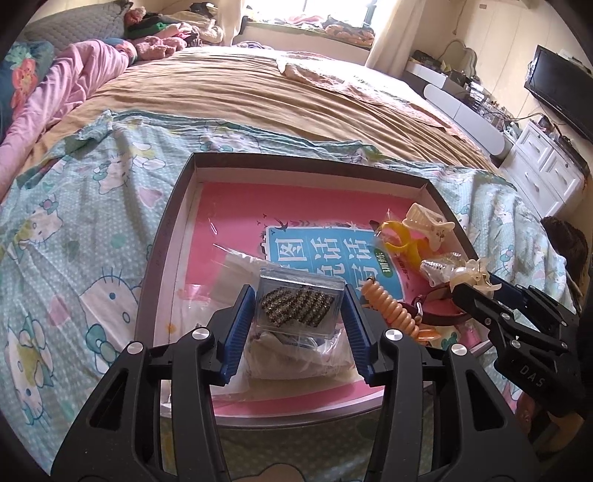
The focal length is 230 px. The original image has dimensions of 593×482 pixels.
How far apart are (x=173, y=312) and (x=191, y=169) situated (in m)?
0.135

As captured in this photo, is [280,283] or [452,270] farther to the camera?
[452,270]

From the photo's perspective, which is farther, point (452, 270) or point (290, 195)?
point (290, 195)

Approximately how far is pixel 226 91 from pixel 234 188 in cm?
37.3

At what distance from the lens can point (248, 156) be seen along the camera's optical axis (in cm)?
22.2

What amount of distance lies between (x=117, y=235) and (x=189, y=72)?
703 mm

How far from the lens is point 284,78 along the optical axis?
1.935 feet

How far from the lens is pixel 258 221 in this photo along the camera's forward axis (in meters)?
0.211

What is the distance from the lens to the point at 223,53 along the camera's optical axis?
88.4 cm

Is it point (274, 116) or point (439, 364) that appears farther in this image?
point (274, 116)

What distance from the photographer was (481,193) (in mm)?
369

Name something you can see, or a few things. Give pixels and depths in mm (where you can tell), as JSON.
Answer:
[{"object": "orange coil tie", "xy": [389, 308]}, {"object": "TV", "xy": [560, 93]}, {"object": "white dresser", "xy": [549, 174]}, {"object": "shallow dark-rimmed box", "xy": [163, 237], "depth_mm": 147}]

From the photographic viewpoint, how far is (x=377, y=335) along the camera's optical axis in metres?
0.077

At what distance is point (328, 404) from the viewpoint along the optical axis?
0.120 meters

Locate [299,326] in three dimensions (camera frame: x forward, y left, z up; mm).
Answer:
(114, -2, -48)

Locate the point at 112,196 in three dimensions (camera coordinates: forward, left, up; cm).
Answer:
(19.6, 20.8, 4.5)

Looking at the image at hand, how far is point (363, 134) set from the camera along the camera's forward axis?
0.407 meters

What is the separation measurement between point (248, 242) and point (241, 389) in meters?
0.119
